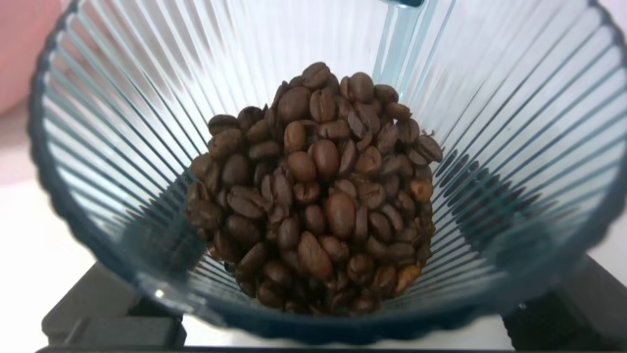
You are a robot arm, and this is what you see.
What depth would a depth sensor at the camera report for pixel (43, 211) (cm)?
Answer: It's 14.9 centimeters away.
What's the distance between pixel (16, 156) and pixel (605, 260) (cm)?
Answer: 28.8 centimeters
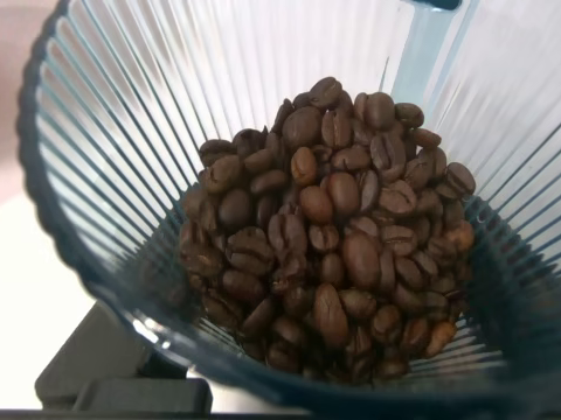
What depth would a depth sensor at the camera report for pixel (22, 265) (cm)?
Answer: It's 15.1 centimeters away.
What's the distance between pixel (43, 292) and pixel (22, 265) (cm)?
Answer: 1.6 centimeters
